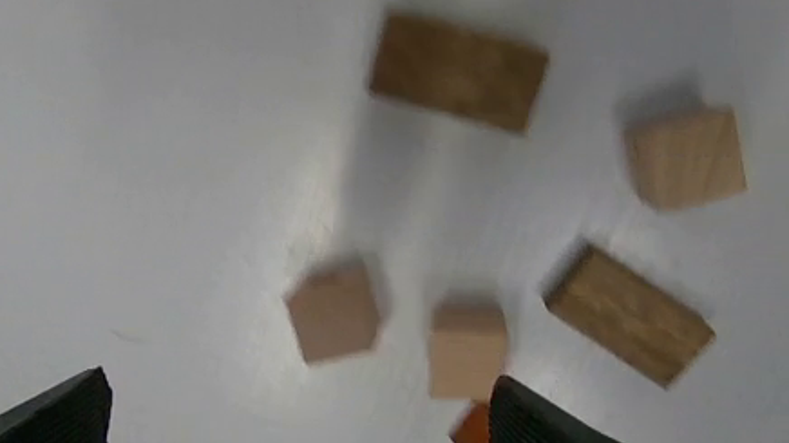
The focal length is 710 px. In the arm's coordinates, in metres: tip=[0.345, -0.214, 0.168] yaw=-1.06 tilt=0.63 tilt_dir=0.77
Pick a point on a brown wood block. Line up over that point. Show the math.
Brown wood block: at (431, 64)
Spot straight below the gripper: (384, 244)
Offset right in the picture ≈ 0.018 m
Offset up in the picture ≈ 0.071 m
Picture right, in the arm's axes = (cos(yaw), sin(yaw)) = (cos(-1.06), sin(-1.06)) = (0.489, -0.872)
Picture up, in the arm's axes = (-sin(yaw), cos(yaw)) = (0.872, 0.489)
Move = offset right × picture right + offset up × picture up = 0.018 × (0.489, -0.872) + 0.071 × (0.872, 0.489) = (0.071, 0.019) m
Target = tip + move = (0.345, -0.214) + (0.071, 0.019) = (0.416, -0.195) m
Distance to move = √(0.071² + 0.019²) = 0.073 m
Already lined up (within 0.02 m)? 0.073 ≥ 0.02, so no
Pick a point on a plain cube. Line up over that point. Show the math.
Plain cube: at (332, 306)
Spot straight below the gripper: (384, 244)
Offset right in the picture ≈ -0.017 m
Offset up in the picture ≈ -0.020 m
Picture right, in the arm's axes = (cos(yaw), sin(yaw)) = (cos(-1.06), sin(-1.06)) = (0.489, -0.872)
Picture up, in the arm's axes = (-sin(yaw), cos(yaw)) = (0.872, 0.489)
Move = offset right × picture right + offset up × picture up = -0.017 × (0.489, -0.872) + (-0.020) × (0.872, 0.489) = (-0.026, 0.005) m
Target = tip + move = (0.345, -0.214) + (-0.026, 0.005) = (0.319, -0.209) m
Distance to move = √((-0.026)² + 0.005²) = 0.026 m
Already lined up (within 0.02 m)? 0.026 ≥ 0.02, so no
